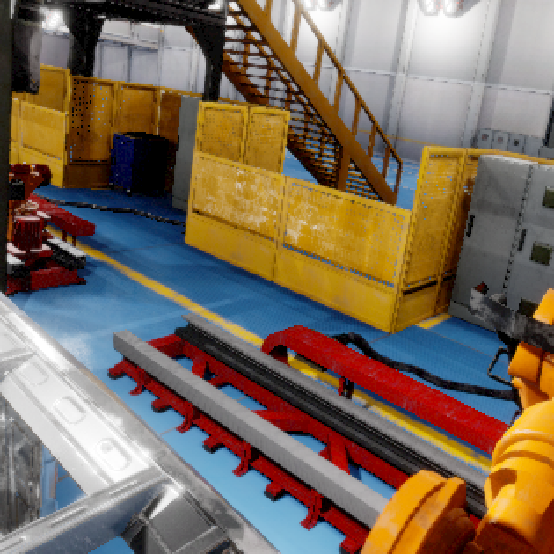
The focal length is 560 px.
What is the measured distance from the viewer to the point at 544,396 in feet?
6.23

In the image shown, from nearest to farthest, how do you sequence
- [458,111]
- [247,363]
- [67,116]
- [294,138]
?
1. [247,363]
2. [67,116]
3. [294,138]
4. [458,111]

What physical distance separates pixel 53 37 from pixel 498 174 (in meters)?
47.1

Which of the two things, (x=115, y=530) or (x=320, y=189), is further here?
(x=320, y=189)

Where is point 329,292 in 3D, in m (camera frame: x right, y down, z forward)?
(0.72, 0.17, 7.31)

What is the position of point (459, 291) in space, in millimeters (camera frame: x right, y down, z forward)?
(2463, 166, 7326)

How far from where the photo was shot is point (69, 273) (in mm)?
6950

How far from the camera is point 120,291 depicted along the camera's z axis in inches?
279

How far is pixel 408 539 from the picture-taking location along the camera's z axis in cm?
76

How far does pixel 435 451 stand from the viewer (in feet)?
12.9

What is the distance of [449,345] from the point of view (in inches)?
259

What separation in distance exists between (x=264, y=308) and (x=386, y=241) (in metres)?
1.70

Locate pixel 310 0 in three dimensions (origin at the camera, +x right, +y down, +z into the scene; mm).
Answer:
(1807, -14677, 28336)

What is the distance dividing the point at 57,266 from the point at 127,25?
34.6m

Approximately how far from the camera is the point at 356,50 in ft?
90.0

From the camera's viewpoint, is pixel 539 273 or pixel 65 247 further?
pixel 65 247

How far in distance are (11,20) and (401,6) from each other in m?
24.6

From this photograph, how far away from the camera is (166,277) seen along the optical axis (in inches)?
304

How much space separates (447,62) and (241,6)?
18068mm

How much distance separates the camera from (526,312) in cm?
670

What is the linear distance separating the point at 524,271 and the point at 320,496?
169 inches

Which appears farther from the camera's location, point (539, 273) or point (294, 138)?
point (294, 138)

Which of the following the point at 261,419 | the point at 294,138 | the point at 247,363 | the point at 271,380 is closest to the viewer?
the point at 261,419
